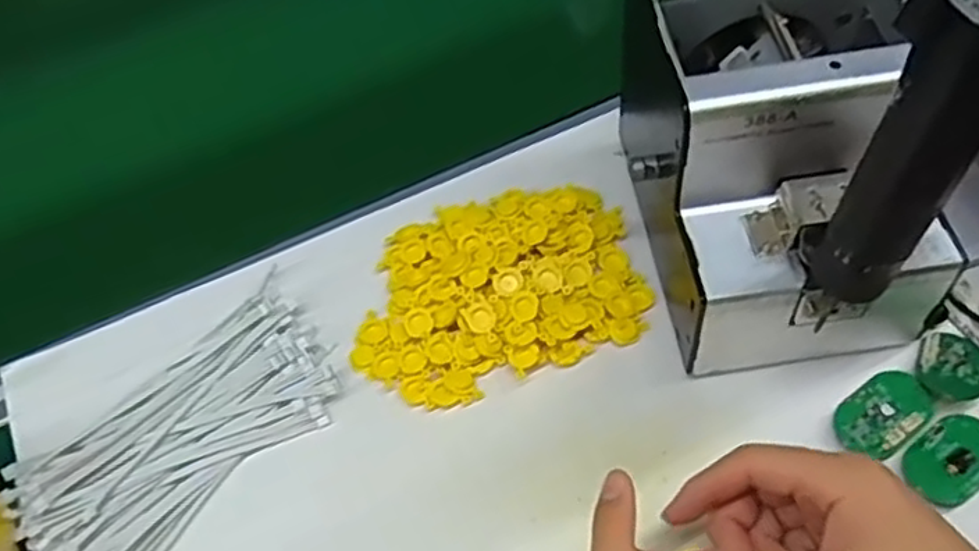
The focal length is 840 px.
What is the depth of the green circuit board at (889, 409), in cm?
42.3
